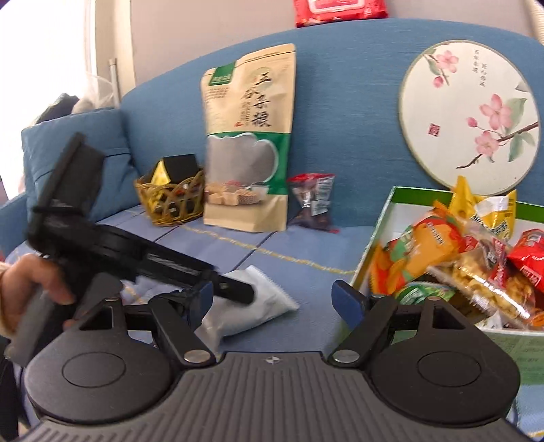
depth reading for pixel (349, 221) (m): 0.36
nearer item, pixel (375, 349) vs pixel (237, 85): pixel (375, 349)
pixel (194, 109) z-depth (m): 0.47
3D distance between pixel (175, 35) and pixel (349, 221) (m): 0.66
nearer item, pixel (175, 35) vs pixel (70, 199): pixel (70, 199)
pixel (369, 119) depth (m): 0.31
